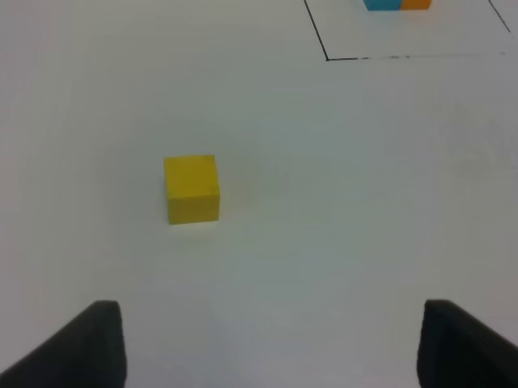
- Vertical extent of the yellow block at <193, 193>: 0.040 m.
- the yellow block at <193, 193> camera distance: 0.360 m.
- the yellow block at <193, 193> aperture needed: 0.038 m.
